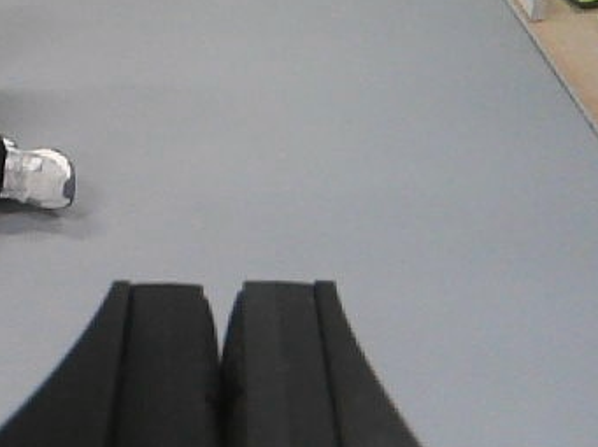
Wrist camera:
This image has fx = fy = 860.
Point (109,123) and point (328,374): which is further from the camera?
Point (109,123).
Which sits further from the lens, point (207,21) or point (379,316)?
Point (207,21).
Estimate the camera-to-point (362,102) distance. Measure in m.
Approx. 1.89 m.
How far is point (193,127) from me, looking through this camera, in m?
Approx. 1.81 m.
